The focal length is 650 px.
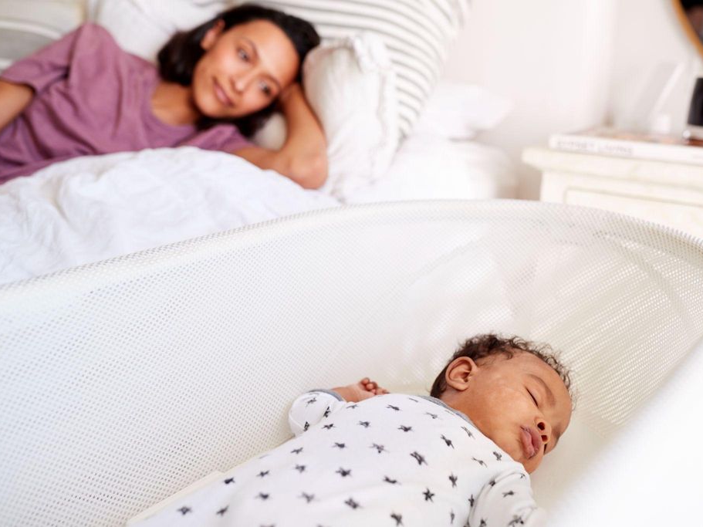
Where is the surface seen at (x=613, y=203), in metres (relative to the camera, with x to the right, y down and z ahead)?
(0.44, -0.10, 1.07)

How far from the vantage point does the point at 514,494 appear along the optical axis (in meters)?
0.54

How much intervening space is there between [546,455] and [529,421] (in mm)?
113

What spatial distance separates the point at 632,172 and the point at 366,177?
0.43 metres

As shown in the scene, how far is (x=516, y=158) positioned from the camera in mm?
1431

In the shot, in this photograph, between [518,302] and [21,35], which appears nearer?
[518,302]

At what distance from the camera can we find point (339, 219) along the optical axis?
0.73 m

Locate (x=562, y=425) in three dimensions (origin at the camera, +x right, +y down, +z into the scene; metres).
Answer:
(0.23, 0.17, 0.69)

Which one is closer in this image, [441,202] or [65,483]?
[65,483]

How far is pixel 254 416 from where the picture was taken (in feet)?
2.33

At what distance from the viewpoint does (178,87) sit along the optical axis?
1.29 meters

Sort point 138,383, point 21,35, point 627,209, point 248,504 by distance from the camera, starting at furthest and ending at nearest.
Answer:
point 21,35 > point 627,209 > point 138,383 > point 248,504

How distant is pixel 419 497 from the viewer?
0.53m

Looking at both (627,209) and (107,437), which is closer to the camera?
(107,437)

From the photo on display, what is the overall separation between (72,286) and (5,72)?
0.82 m

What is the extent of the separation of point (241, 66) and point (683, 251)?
0.85 meters

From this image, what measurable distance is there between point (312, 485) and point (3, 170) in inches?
34.7

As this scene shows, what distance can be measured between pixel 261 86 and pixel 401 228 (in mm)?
565

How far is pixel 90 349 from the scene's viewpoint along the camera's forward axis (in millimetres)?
563

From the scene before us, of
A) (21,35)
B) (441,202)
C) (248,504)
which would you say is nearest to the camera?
(248,504)

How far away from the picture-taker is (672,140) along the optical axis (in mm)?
1086

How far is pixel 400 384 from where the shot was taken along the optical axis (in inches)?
33.1

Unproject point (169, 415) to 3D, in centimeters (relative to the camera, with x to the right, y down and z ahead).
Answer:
(-18, 15, 64)
